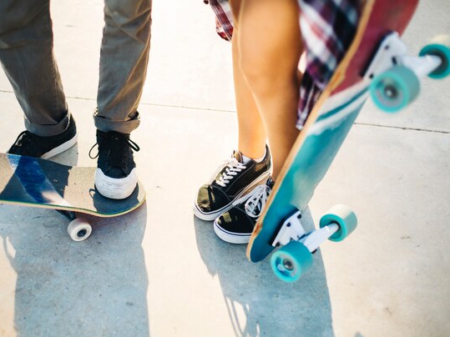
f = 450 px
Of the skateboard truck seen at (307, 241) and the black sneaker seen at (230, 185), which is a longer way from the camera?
The black sneaker

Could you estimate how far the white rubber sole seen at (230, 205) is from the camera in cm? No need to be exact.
Approximately 117 cm

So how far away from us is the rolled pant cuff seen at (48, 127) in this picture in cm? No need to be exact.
Approximately 123 cm

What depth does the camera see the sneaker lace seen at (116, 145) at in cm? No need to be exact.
Approximately 117 cm

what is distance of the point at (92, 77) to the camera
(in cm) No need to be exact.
Approximately 156 cm

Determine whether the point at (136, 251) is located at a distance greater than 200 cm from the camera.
Nope

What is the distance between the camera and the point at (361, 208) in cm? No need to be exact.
Approximately 120 cm

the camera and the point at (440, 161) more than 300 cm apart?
Nope

